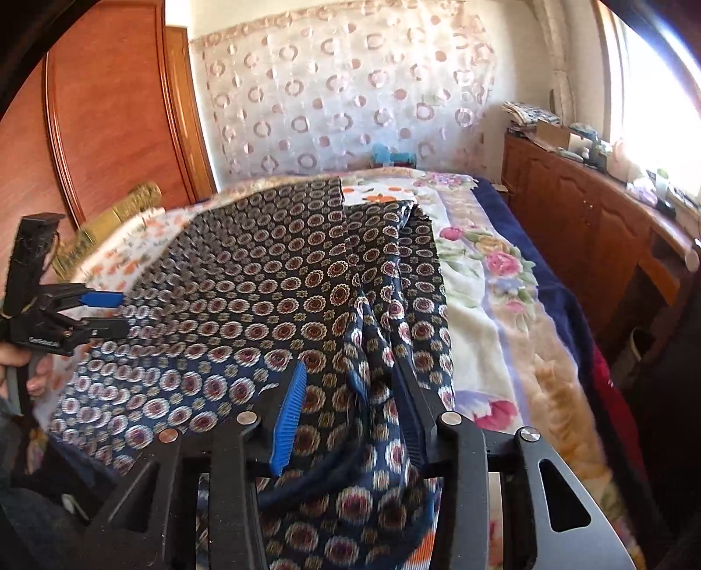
Query: How much distance separates the camera from the surface at 246,111 in feet? Number only.
Result: 6.0
Query: which of the surface at 231,183 and the surface at 376,251 does the camera see from farther away
Result: surface at 231,183
Query: depth of the surface at 230,168
In feet, please. Number only.
Result: 7.2
Query: Give me the depth of the surface at 401,176. In feet, please. Number only.
Result: 4.5
Query: please estimate depth for the surface at 393,305
In feet, please. Number only.
Result: 0.6
Query: At what distance from the camera does the surface at 550,341 appear in feet? Number only.
Result: 1.6
Query: Tell me how far it is between the surface at 550,341 and the surface at 231,183. In feet, please. Number only.
Result: 8.9
Query: From the surface at 230,168, how far is the surface at 246,111 in feet? Number only.
Result: 1.9
